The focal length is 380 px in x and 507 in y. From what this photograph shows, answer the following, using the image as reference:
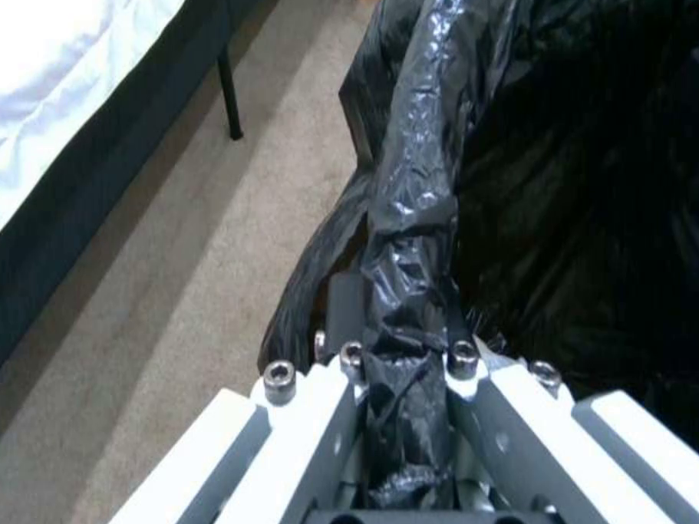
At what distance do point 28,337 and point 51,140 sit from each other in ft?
1.329

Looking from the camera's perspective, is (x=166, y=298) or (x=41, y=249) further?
(x=166, y=298)

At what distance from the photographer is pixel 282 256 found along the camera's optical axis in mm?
710

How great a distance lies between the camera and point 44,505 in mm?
495

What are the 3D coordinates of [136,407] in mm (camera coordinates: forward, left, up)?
(564, 322, -165)

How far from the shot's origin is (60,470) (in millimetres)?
515

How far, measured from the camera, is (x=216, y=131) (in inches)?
33.85

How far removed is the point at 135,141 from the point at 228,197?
272mm

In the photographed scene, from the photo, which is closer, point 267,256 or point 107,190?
point 107,190

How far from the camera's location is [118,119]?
0.463m

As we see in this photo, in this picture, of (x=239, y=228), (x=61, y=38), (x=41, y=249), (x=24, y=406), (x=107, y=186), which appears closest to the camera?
(x=61, y=38)

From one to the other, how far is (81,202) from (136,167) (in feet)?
0.318

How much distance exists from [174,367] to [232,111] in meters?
0.431

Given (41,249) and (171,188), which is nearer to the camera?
(41,249)

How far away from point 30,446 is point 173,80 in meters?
0.444

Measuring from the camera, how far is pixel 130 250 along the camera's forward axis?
0.693 m

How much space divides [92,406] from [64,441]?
46mm

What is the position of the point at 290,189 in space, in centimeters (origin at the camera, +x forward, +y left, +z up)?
(79.2, 12.4, 11.5)

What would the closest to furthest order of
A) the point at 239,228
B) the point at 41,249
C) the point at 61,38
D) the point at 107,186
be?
the point at 61,38, the point at 41,249, the point at 107,186, the point at 239,228

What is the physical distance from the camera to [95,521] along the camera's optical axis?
491 millimetres

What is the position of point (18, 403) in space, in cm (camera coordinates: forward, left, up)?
(55.3, 49.3, -15.8)

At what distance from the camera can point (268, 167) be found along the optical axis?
817mm

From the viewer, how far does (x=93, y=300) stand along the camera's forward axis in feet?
2.098
